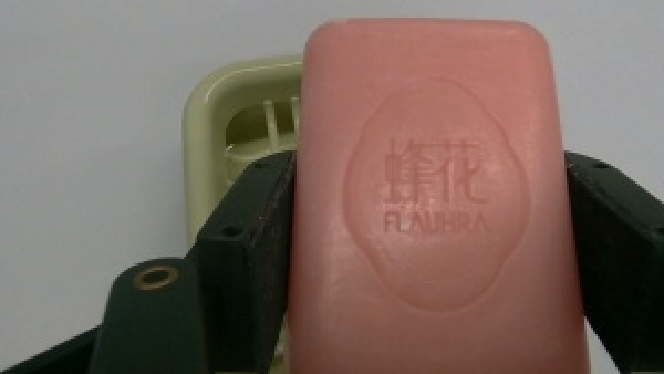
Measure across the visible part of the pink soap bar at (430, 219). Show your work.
Actual size ~ 4.4 cm
Endpoints: (295, 219), (567, 219)
Size in the image = 567 - 295 = 272 px
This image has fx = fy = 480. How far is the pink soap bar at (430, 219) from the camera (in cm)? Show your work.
Distance = focal length * actual size / size in the image = 480 * 4.4 / 272 = 7.8 cm
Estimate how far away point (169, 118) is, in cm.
17.6
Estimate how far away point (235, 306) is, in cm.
6.5
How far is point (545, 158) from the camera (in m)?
0.079
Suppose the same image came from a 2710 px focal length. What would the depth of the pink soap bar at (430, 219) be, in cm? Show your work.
Distance = focal length * actual size / size in the image = 2710 * 4.4 / 272 = 43.8 cm
